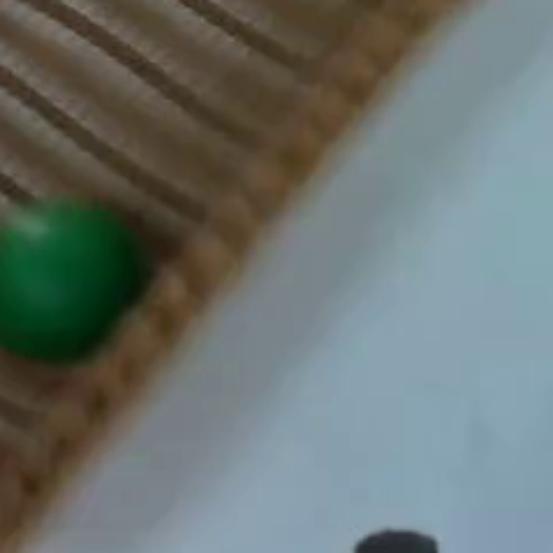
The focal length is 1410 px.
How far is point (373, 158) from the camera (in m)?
0.51
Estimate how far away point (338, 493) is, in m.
0.47
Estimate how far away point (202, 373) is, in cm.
48.4
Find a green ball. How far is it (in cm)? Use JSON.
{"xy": [59, 281], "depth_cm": 45.5}
